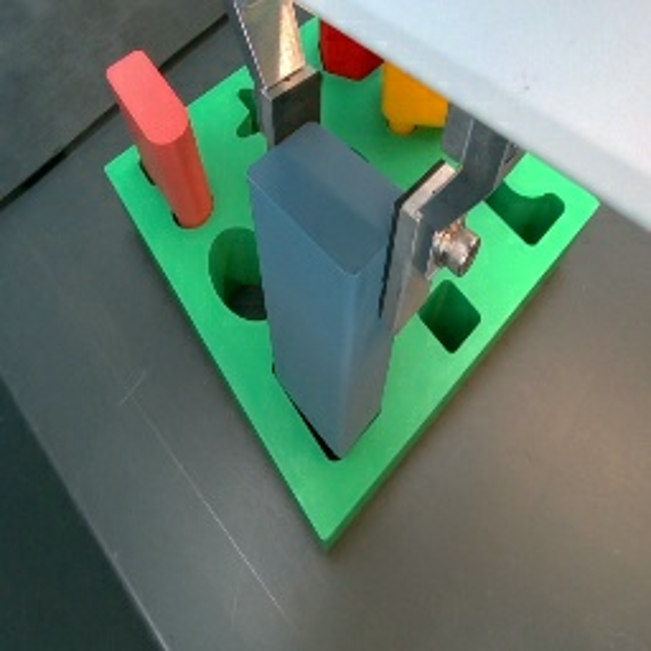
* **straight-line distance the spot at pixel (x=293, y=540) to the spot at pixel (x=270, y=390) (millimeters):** 71
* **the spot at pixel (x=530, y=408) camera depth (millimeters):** 253
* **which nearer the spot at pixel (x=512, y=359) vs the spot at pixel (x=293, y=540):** spot at pixel (x=293, y=540)
